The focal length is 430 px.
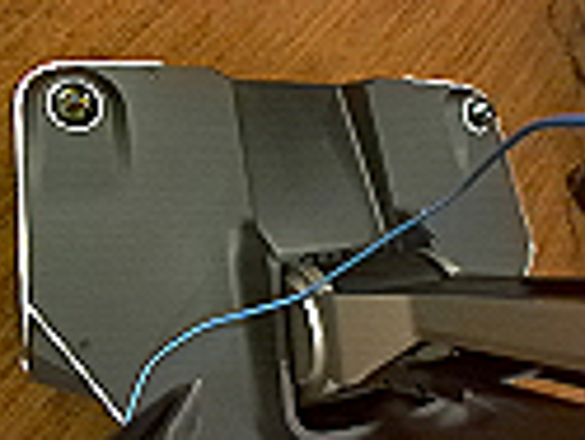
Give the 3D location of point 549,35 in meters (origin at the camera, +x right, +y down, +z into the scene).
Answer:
(0.626, -0.453, 1.094)

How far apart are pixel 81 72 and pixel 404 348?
15.70 inches

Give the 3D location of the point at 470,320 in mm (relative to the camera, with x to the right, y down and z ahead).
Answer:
(108, 62, 271)

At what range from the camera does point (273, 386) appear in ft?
1.36

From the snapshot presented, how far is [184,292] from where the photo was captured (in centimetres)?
41.7

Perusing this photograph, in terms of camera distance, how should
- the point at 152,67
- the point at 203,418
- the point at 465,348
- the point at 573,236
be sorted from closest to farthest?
the point at 465,348 → the point at 203,418 → the point at 152,67 → the point at 573,236

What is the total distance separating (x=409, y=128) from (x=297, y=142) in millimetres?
164

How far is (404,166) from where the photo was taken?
586 mm

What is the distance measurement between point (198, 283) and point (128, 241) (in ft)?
0.27

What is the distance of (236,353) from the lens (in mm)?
415

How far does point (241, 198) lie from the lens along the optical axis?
1.530 ft

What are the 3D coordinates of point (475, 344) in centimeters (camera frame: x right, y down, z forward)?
(11.0, 7.5, 26.8)

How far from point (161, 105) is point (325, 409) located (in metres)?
0.36

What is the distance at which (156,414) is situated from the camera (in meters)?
0.10

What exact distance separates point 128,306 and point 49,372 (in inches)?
3.55

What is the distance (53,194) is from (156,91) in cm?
15.8

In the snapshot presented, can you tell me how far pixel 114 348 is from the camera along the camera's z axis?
384 mm

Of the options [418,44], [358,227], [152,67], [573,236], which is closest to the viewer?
[152,67]

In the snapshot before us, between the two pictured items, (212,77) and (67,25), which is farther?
(67,25)

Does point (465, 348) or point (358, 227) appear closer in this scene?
point (465, 348)

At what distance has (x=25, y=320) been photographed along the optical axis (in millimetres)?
362

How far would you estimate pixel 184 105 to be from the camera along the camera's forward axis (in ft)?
1.54
